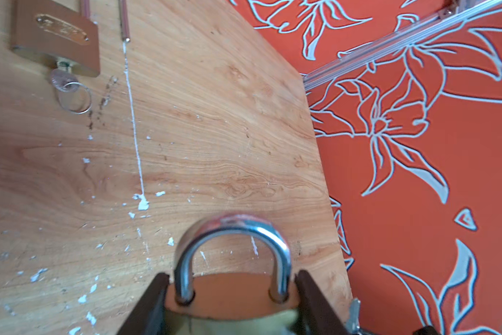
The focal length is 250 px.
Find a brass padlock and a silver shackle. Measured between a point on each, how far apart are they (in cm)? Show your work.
Brass padlock: pixel (232, 319), depth ~ 7.1 cm
Silver shackle: pixel (232, 223), depth ~ 7.3 cm
Difference in the image plane ~ 2.5 cm
Depth difference = 7.3 - 7.1 = 0.2 cm
Total distance = sqrt(difference in the image plane**2 + depth difference**2) = sqrt(2.5**2 + 0.2**2) = 2.5 cm
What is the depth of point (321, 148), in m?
0.759
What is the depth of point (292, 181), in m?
0.486
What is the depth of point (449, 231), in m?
0.546
